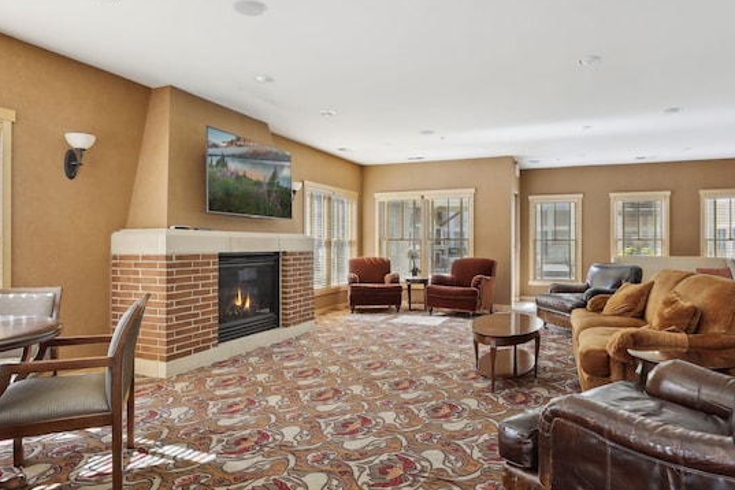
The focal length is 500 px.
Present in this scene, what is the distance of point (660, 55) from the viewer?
3834 millimetres

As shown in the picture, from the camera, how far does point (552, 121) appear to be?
19.3 feet

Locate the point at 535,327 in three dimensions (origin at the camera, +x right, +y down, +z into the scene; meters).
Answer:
(1.39, 0.68, 4.05)

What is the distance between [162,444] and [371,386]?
1603 mm

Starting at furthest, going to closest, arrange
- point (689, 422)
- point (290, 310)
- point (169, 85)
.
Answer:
point (290, 310)
point (169, 85)
point (689, 422)

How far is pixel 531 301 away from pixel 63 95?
25.9ft

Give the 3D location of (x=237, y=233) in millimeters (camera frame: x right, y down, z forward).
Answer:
(-1323, -120, 5140)

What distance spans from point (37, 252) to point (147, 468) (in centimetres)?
227

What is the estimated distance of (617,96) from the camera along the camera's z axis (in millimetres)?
4917

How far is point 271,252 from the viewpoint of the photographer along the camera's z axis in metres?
5.71

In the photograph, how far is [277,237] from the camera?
225 inches

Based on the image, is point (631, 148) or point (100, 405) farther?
point (631, 148)

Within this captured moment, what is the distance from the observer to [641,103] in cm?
512

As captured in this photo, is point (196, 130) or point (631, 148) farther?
point (631, 148)

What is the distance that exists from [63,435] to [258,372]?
1.59 metres

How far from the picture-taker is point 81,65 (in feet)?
14.0

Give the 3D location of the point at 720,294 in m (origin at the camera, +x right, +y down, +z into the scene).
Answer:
(2.31, 0.33, 3.16)

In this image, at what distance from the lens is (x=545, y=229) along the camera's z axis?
373 inches

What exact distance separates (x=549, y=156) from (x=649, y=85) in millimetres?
3722

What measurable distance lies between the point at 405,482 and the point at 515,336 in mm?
1735

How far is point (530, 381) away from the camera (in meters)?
3.98

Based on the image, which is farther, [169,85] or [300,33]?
[169,85]

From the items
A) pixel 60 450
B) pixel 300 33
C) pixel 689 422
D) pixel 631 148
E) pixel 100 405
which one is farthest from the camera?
pixel 631 148
